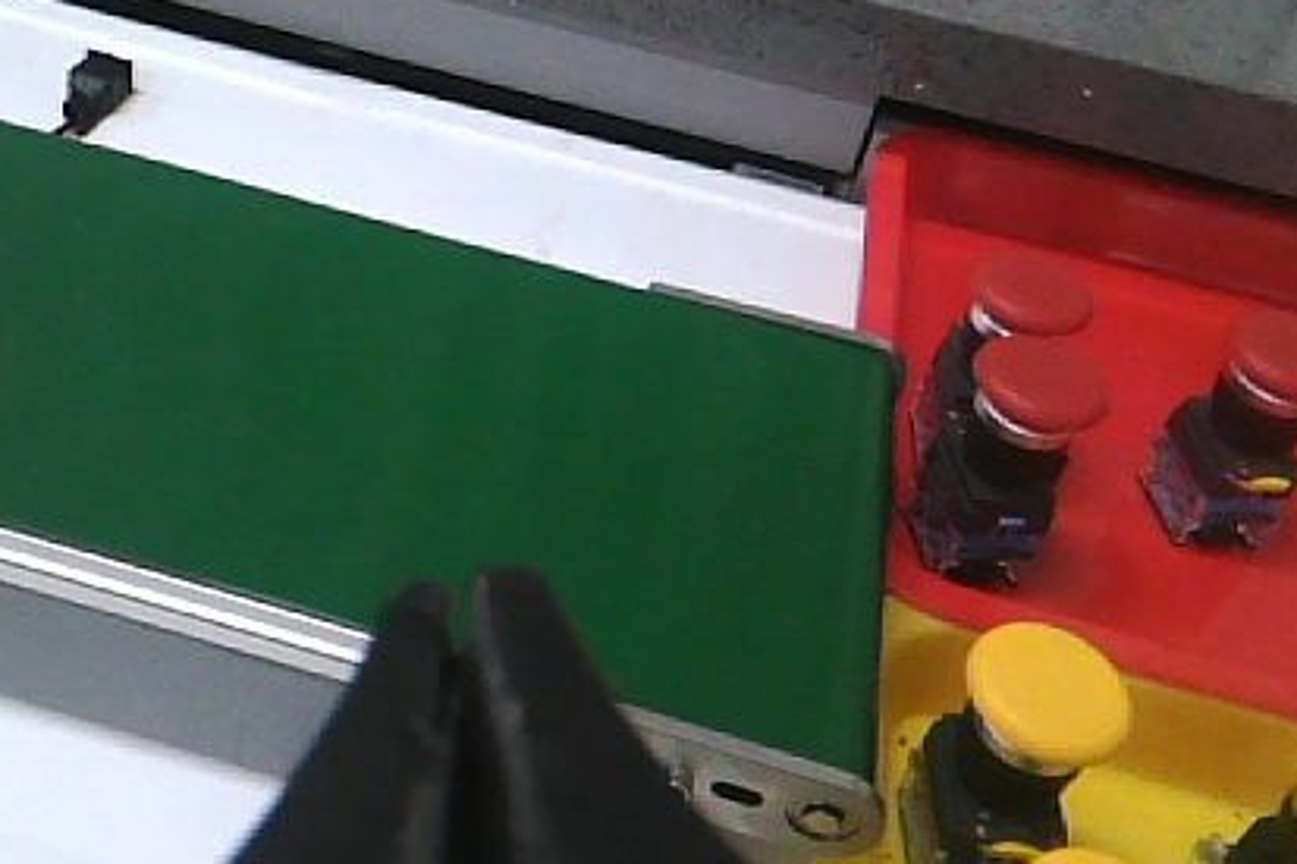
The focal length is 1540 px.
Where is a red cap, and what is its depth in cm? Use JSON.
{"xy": [1025, 293], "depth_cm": 47.4}
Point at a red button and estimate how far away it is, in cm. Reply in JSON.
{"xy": [1292, 356], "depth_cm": 46.6}
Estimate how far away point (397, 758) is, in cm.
8.6
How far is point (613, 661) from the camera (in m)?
0.36
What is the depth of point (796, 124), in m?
0.63
